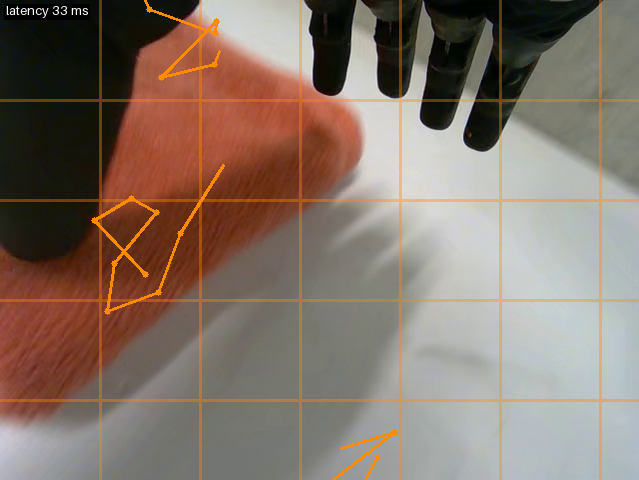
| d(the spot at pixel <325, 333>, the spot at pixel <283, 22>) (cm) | 39 |
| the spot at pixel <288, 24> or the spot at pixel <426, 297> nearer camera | spot at pixel <426, 297> |
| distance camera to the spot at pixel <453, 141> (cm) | 35 |
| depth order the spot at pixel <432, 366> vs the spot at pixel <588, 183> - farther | spot at pixel <588, 183> |
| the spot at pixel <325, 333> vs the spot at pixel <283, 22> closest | spot at pixel <325, 333> |
